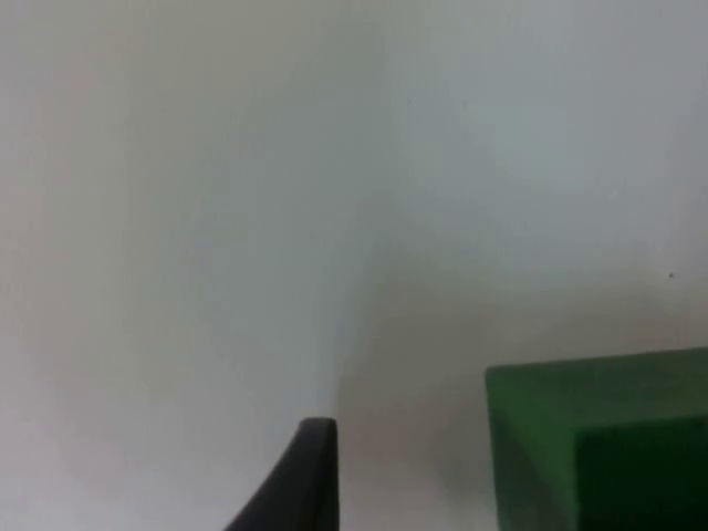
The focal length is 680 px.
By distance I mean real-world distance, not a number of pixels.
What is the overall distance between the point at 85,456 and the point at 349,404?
2.12 inches

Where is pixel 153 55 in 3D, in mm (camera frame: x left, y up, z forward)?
(41, 44, 137)

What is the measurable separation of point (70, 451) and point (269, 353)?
4.4cm

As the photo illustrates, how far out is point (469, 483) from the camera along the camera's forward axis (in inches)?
5.51

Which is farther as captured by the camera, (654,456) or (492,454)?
(492,454)

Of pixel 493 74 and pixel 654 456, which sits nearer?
pixel 654 456

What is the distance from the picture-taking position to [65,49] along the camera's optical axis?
5.36 inches

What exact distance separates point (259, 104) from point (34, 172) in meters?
0.047

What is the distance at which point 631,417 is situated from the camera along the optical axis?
93 mm

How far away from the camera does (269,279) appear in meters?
0.138

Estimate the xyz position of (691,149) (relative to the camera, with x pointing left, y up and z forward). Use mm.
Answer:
(-68, 26, 140)

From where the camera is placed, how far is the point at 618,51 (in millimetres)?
139

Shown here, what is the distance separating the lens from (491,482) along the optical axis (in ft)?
0.459

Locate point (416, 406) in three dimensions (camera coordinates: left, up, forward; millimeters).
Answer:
(-12, -26, 139)

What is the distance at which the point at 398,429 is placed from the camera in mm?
139

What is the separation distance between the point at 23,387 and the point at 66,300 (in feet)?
0.064

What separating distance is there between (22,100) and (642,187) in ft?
0.413

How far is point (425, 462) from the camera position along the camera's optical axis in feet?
0.458

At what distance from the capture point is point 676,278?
140 mm

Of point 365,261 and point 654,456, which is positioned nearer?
point 654,456

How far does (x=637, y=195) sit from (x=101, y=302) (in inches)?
4.37
